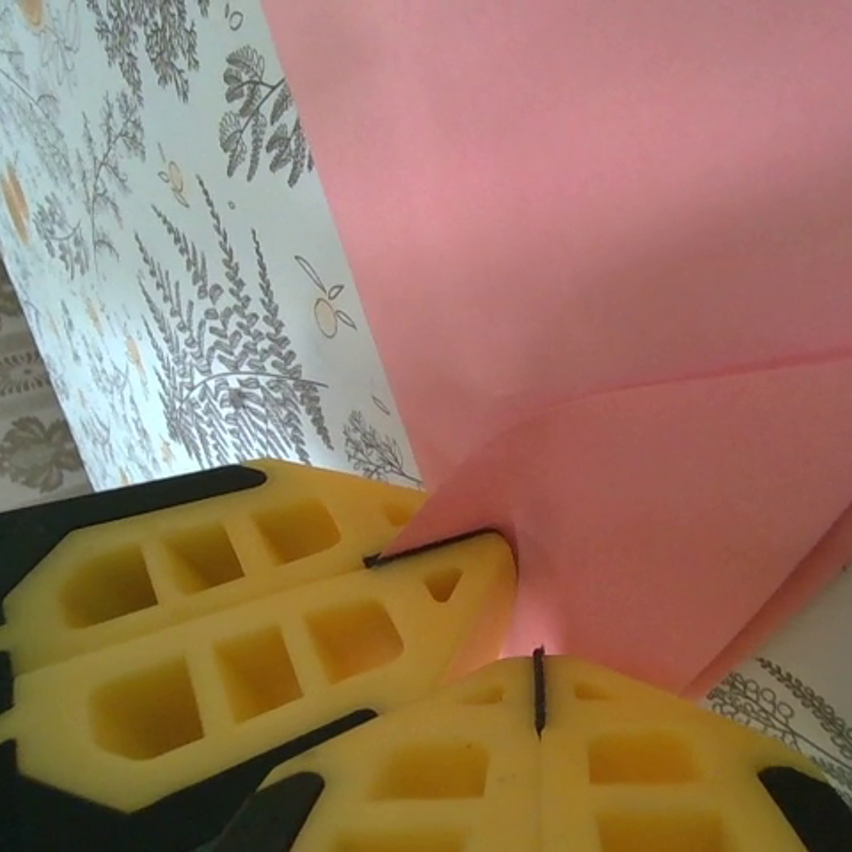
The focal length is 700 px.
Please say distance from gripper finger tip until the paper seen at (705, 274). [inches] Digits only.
2.3
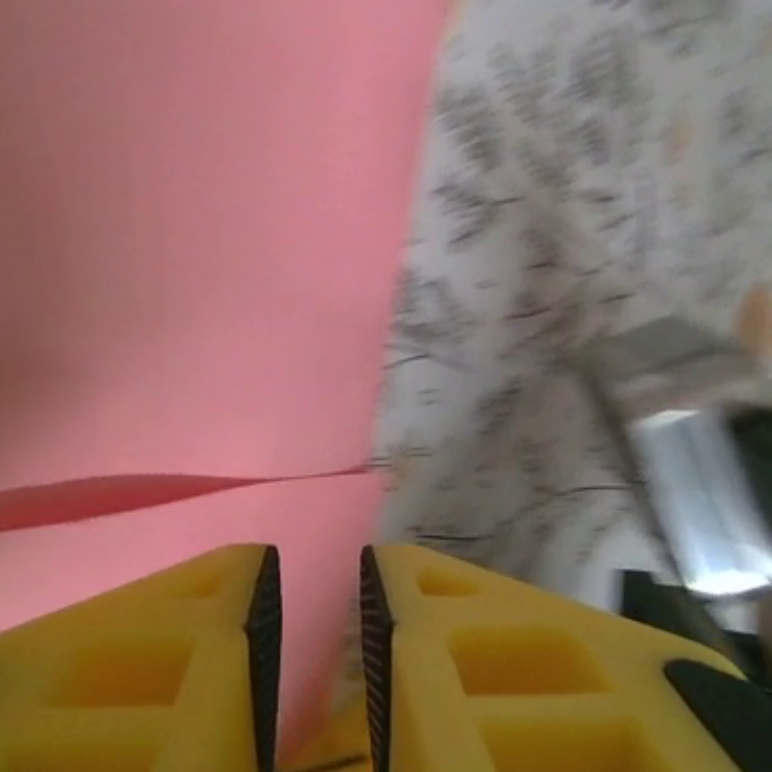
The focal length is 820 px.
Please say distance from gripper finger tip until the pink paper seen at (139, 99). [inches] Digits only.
2.7
